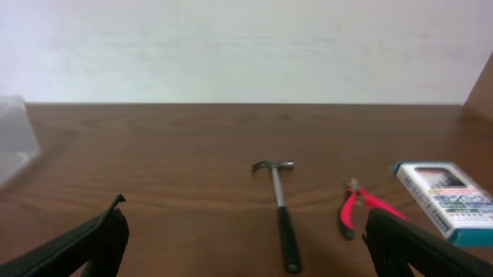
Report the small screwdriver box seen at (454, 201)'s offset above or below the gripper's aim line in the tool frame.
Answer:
Down 128mm
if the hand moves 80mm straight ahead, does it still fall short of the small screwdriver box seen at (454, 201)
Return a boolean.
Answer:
True
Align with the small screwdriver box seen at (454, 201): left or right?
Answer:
Right
